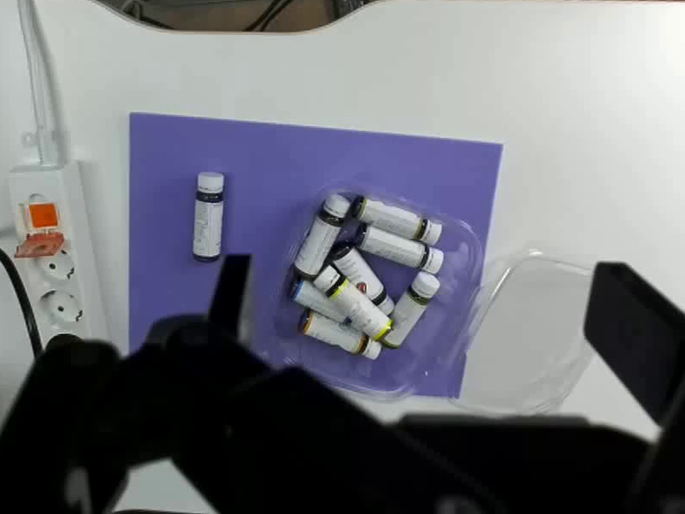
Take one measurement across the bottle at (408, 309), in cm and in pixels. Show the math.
Real size: about 8.0 cm
Edges: (386, 345), (431, 274)
Size in pixels = sqrt((431 - 386)^2 + (345 - 274)^2) = 84 px
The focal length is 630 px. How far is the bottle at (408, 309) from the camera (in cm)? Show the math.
Depth = focal length * real size / size in pixels = 630 * 8.0 / 84 = 60.0 cm
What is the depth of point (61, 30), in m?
0.521
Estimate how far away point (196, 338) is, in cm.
11.5
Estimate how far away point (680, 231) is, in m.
0.579
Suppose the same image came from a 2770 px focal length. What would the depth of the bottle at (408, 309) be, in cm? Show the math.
Depth = focal length * real size / size in pixels = 2770 * 8.0 / 84 = 263.8 cm
